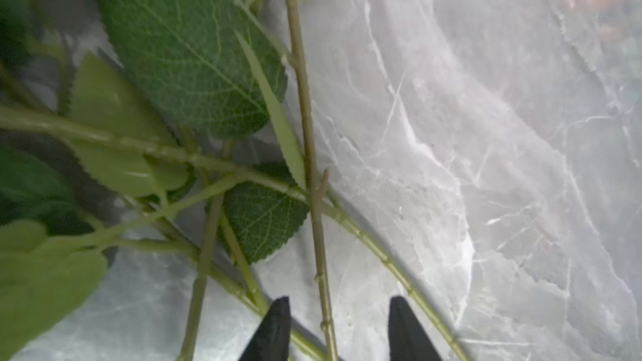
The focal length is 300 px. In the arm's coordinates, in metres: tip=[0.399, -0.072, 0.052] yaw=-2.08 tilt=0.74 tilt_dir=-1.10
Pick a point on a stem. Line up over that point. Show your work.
Stem: pixel (317, 243)
Going straight down, the gripper lands at: (307, 280)
Gap right in the picture ≈ 0.001 m
Gap up in the picture ≈ 0.015 m
Picture right, in the arm's axes = (cos(yaw), sin(yaw)) = (cos(-2.08), sin(-2.08)) = (-0.487, -0.873)
Picture up, in the arm's axes = (-sin(yaw), cos(yaw)) = (0.873, -0.487)
Move = gap right × picture right + gap up × picture up = 0.001 × (-0.487, -0.873) + 0.015 × (0.873, -0.487) = (0.013, -0.008) m
Target = tip + move = (0.399, -0.072) + (0.013, -0.008) = (0.412, -0.080) m
Length of the move = √(0.013² + (-0.008)²) = 0.015 m
Lined up before moving (within 0.02 m)? 0.015 < 0.02, so yes
